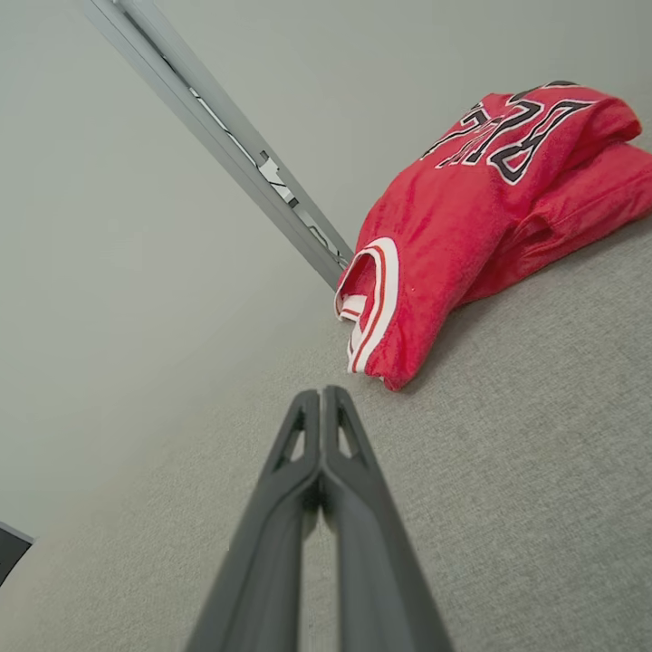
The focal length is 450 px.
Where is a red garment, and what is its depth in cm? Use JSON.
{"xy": [527, 182], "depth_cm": 25.1}
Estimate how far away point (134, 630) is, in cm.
30.2
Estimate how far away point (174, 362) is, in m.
0.820
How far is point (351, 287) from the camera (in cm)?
39.2
